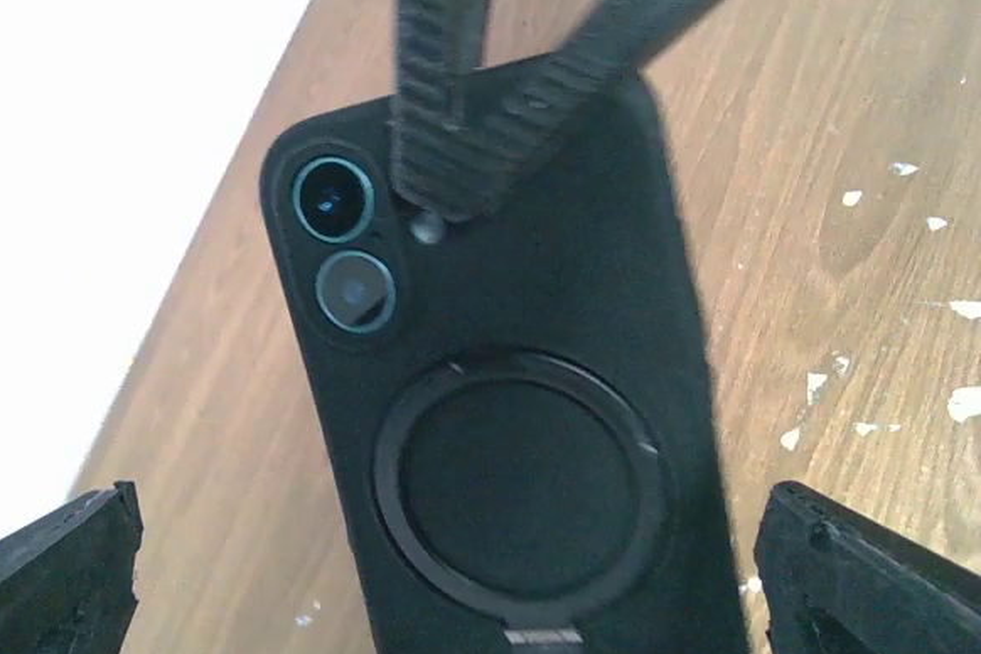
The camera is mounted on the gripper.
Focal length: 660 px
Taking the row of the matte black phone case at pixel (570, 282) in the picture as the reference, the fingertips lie below it.
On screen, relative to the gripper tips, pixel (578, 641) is lower.
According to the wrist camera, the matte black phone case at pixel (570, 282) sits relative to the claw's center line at 2.5 cm up.
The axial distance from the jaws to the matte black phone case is 3.1 cm.
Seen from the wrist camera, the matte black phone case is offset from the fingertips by 2.1 cm to the right.
